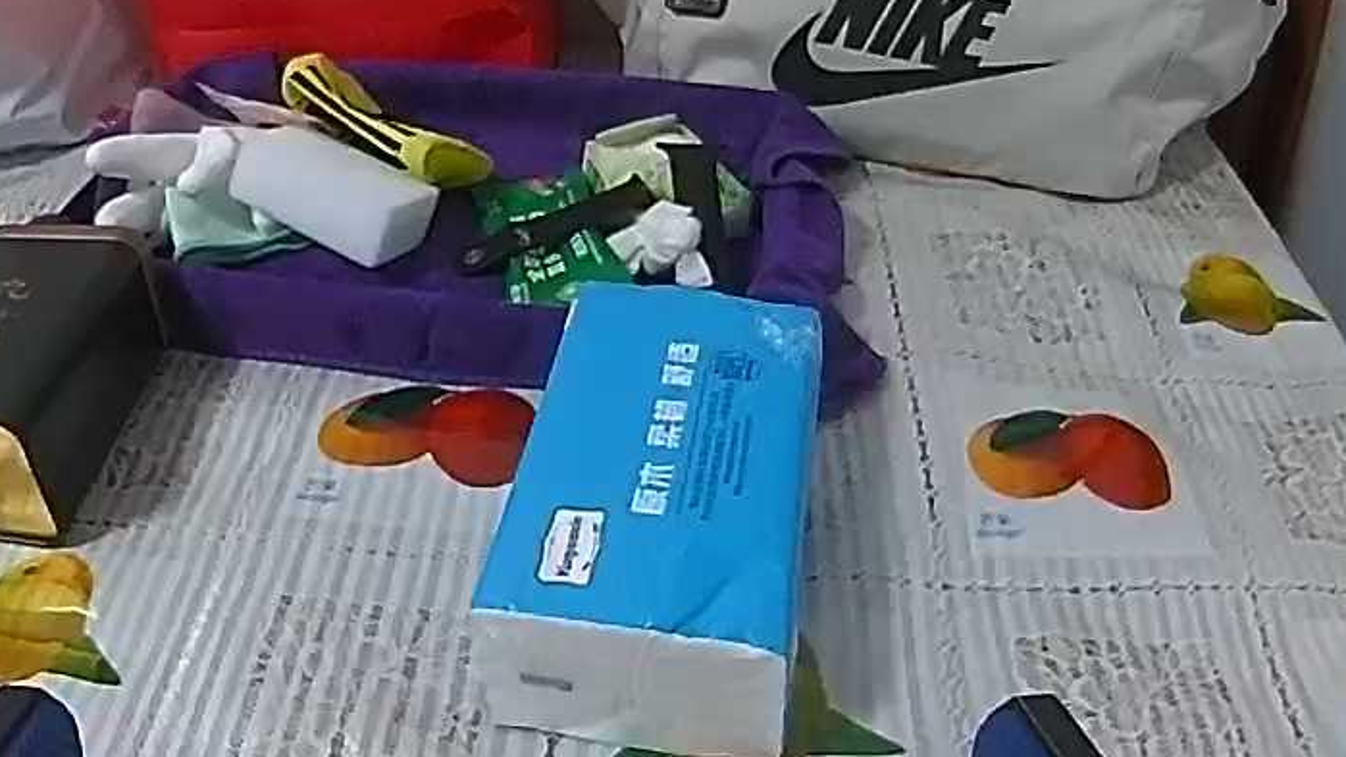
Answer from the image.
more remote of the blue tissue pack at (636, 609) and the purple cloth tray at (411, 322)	purple cloth tray
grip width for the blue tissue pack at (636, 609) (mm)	85
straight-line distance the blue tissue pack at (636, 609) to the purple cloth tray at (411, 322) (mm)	188
